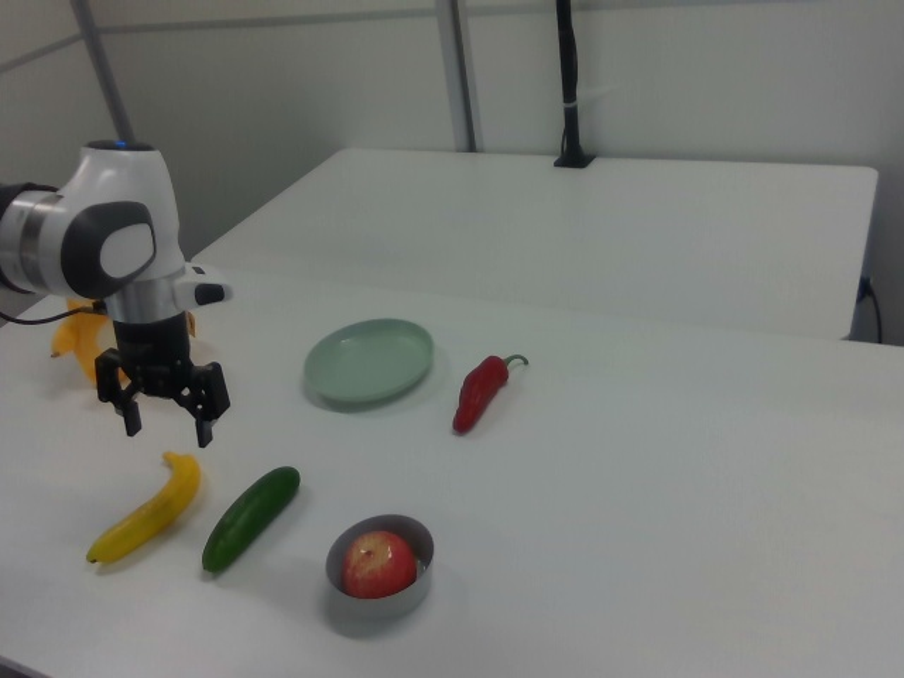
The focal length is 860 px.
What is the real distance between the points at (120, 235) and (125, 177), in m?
0.065
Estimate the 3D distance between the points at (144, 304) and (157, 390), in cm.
12.5
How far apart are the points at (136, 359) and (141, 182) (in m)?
0.197
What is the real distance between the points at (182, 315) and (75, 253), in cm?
18.5
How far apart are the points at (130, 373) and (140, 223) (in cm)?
22.2
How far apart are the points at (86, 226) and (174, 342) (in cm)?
19.3
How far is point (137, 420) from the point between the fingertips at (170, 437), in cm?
4.6
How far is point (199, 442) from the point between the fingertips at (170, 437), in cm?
4.8
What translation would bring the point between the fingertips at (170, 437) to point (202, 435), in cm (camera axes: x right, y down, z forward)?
4.6, -0.5, -2.6
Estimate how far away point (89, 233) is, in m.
0.768
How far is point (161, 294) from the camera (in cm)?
88.9
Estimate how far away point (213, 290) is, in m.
0.928
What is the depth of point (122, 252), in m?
0.797
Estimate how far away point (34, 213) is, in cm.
77.4
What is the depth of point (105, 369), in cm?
97.0
